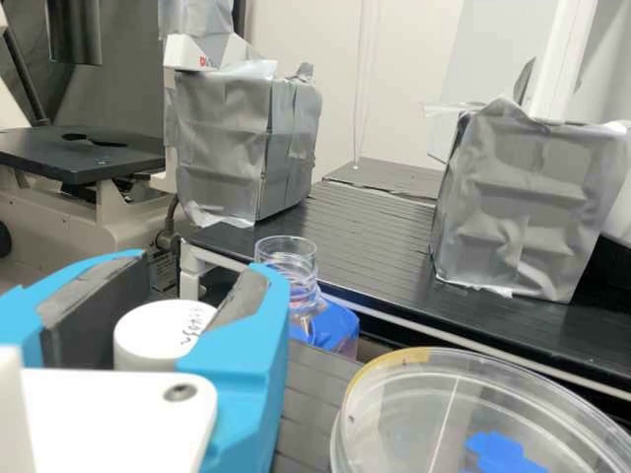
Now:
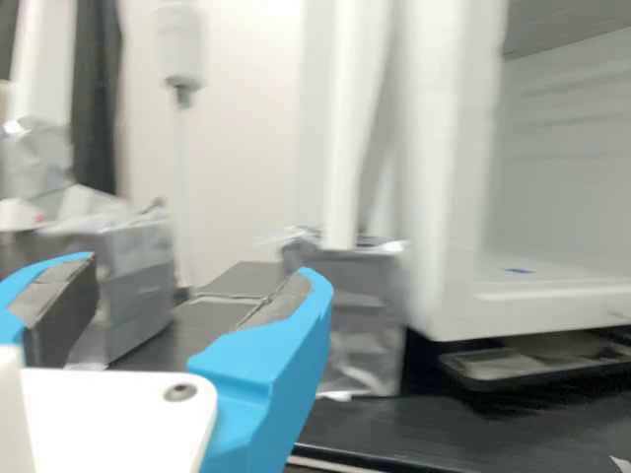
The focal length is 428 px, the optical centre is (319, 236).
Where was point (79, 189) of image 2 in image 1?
[238, 37]
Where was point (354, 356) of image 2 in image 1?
[529, 251]
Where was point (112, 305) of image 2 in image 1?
[267, 163]
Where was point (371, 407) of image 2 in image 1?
[541, 309]
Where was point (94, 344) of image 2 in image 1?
[244, 200]
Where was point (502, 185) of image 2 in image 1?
out of view
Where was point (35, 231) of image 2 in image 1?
[200, 73]
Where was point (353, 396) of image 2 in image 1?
[516, 295]
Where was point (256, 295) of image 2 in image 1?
[386, 188]
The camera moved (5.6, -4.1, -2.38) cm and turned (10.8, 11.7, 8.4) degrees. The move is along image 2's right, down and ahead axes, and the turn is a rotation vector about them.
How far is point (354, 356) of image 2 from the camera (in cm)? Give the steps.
Match in image 1: (529, 251)
Lens distortion: small
With the camera's turn undone = (529, 251) rotated by (-10.8, -11.7, -8.4) degrees = (438, 306)
Parallax in x = 438 - 354 = 84 px
Pixels from centre = 438 - 319 = 119 px
Depth = (focal length * move right - pixels from centre * move ahead) / parallax = (428 * 5.6 - 119 * (-2.38)) / 84 = (2396.8 - (-283.22)) / 84 = 2680.02 / 84 = 31.9 cm
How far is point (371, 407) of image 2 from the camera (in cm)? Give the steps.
Match in image 1: (541, 309)
Lens distortion: small
With the camera's turn undone = (541, 309) rotated by (-10.8, -11.7, -8.4) degrees = (460, 359)
Parallax in x = 460 - 371 = 89 px
Pixels from centre = 460 - 319 = 141 px
Depth = (focal length * move right - pixels from centre * move ahead) / parallax = (428 * 5.6 - 141 * (-2.38)) / 89 = (2396.8 - (-335.58)) / 89 = 2732.38 / 89 = 30.7 cm
